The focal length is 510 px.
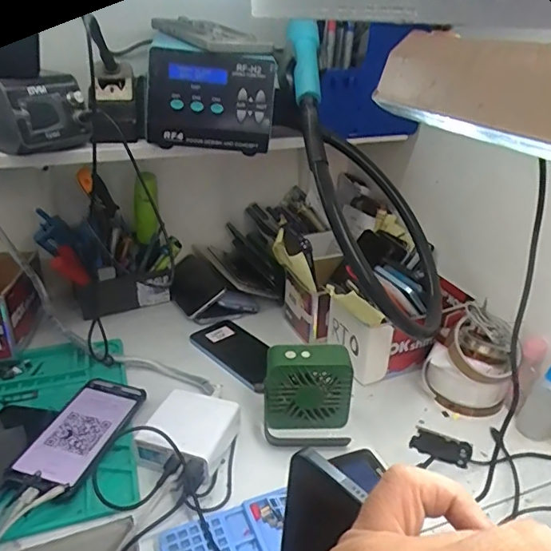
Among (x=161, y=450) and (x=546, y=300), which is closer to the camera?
(x=161, y=450)

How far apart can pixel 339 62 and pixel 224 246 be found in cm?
41.5

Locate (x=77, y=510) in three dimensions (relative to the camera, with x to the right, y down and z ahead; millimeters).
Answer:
(-189, 225, 491)

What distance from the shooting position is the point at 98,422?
0.57 m

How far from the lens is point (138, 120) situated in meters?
0.65

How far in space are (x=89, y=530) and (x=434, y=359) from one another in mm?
423

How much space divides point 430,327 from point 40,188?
0.53 m

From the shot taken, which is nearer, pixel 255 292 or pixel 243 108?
pixel 243 108

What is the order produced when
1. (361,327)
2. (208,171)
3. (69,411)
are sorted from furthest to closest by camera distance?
1. (208,171)
2. (361,327)
3. (69,411)

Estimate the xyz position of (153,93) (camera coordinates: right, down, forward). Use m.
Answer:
(-0.140, -0.209, 0.590)

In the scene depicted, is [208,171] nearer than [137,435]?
No

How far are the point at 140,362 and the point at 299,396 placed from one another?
0.24 m

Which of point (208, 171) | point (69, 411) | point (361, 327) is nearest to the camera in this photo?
point (69, 411)

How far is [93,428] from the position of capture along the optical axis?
566 millimetres

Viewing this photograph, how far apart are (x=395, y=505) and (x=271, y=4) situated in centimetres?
45.7

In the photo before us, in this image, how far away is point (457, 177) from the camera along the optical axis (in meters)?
0.75

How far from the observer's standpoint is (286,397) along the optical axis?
1.898 feet

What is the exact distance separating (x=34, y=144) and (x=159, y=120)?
15.7cm

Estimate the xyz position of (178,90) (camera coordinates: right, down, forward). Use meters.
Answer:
(-0.111, -0.212, 0.588)

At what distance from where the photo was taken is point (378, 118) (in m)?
0.73

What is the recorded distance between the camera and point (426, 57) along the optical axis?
278 mm

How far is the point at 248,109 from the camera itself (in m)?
0.61

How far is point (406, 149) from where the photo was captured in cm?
77.7
